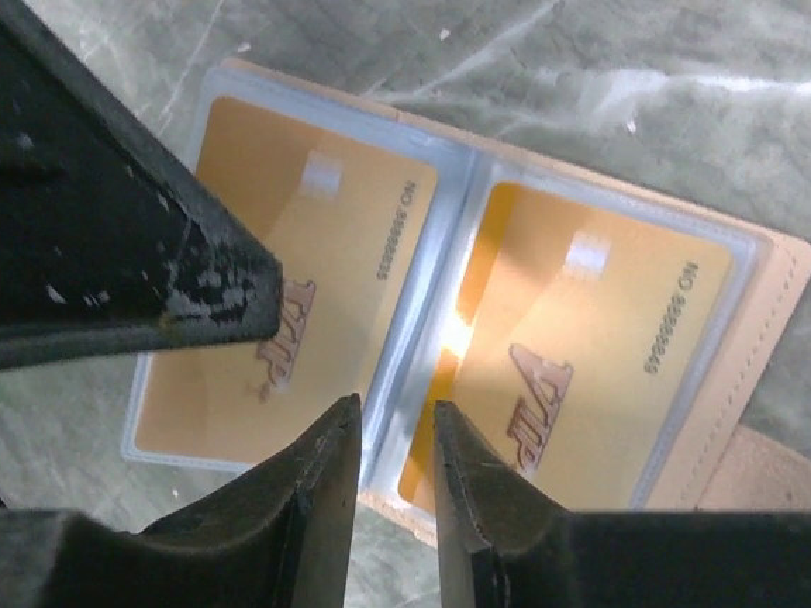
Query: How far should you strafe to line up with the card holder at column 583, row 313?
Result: right by 44 millimeters
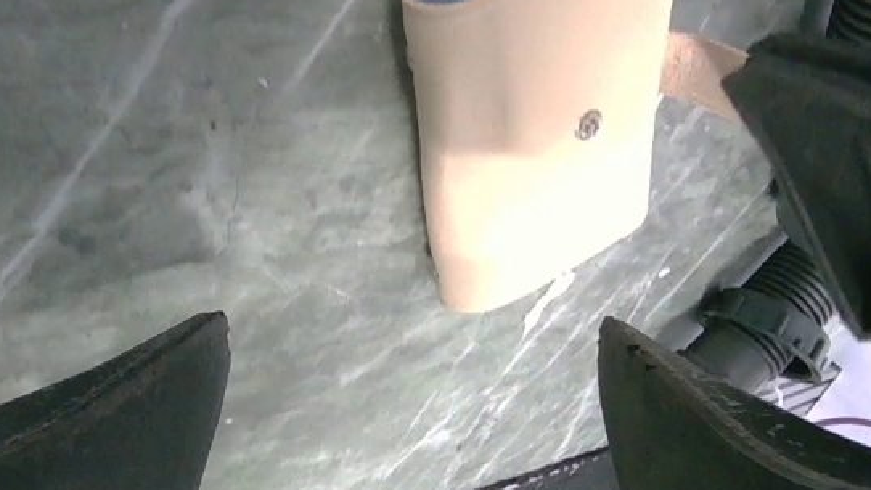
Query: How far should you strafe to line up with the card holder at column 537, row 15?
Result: right by 28 millimeters
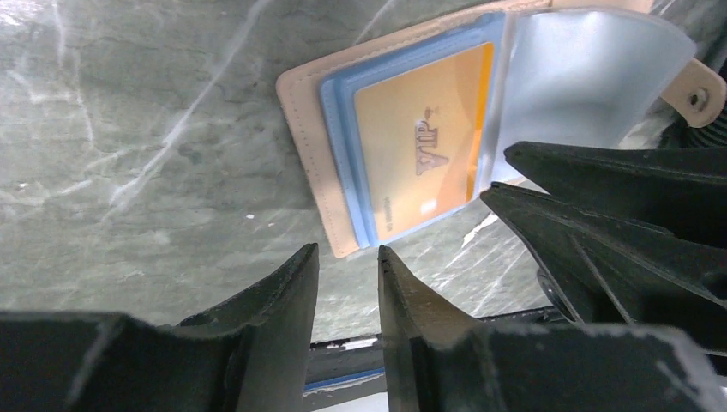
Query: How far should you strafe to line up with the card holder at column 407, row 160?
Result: right by 24 millimeters
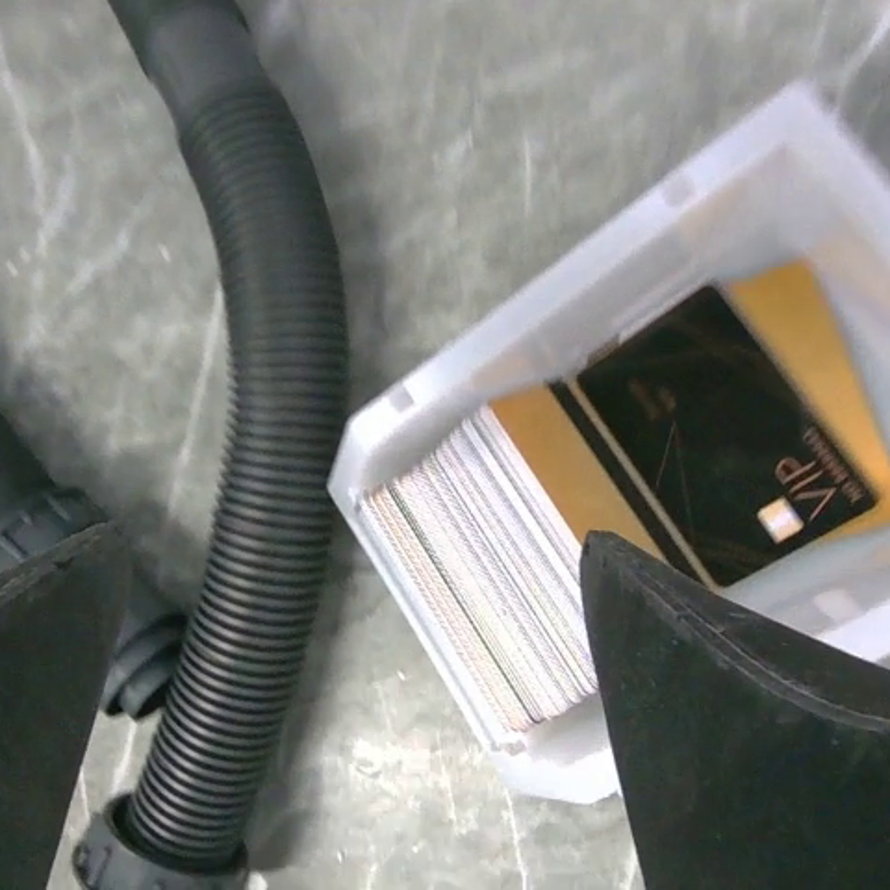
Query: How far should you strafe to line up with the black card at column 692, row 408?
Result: right by 107 millimeters
